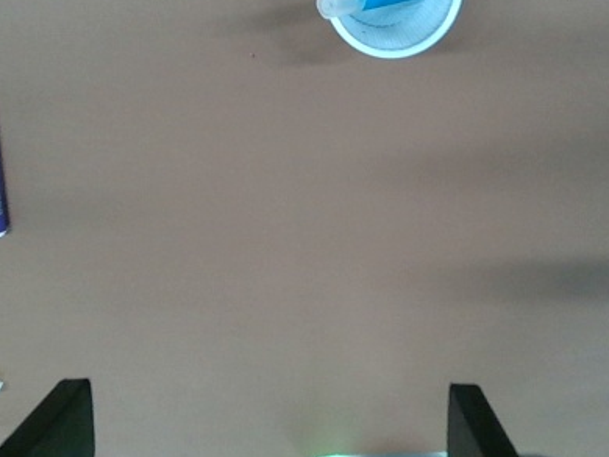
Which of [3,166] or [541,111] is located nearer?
[541,111]

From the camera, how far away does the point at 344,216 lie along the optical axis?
562 mm

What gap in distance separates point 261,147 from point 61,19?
196 millimetres

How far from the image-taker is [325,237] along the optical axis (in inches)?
22.56

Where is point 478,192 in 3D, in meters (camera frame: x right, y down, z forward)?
(0.158, -0.033, 0.546)

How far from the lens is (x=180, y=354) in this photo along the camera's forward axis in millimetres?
644

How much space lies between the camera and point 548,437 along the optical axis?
68.0 cm

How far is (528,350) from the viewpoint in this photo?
0.626m

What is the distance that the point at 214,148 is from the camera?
53.5 cm

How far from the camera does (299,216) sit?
1.849ft

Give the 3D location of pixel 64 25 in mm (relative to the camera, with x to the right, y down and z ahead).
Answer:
(-198, -168, 490)

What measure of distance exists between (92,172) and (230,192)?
126 mm

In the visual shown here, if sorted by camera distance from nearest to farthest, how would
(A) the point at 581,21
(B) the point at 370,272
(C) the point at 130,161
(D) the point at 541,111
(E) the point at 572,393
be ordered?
(A) the point at 581,21 → (D) the point at 541,111 → (C) the point at 130,161 → (B) the point at 370,272 → (E) the point at 572,393

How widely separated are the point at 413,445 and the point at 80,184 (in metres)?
0.452

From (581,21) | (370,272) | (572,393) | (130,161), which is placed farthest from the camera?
(572,393)

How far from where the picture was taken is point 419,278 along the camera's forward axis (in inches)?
23.26

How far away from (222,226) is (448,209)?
211mm

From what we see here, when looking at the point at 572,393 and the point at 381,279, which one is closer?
the point at 381,279

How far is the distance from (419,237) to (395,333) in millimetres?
111

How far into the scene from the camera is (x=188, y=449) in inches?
27.83

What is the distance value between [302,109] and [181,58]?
11.0 cm

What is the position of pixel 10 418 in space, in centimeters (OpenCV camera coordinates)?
(-32.8, 21.1, 69.5)

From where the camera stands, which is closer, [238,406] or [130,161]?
[130,161]
